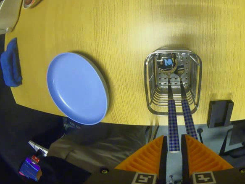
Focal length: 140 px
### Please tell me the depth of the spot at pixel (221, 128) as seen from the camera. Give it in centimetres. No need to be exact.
Approximately 101cm.

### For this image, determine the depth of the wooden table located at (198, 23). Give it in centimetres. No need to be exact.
About 20cm.

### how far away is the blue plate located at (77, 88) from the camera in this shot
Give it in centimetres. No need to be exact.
The depth is 37cm.

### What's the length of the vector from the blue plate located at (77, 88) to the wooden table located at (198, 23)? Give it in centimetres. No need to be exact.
Just about 34cm.

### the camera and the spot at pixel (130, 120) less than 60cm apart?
Yes

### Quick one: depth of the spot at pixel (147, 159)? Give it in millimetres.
I'd say 96mm.

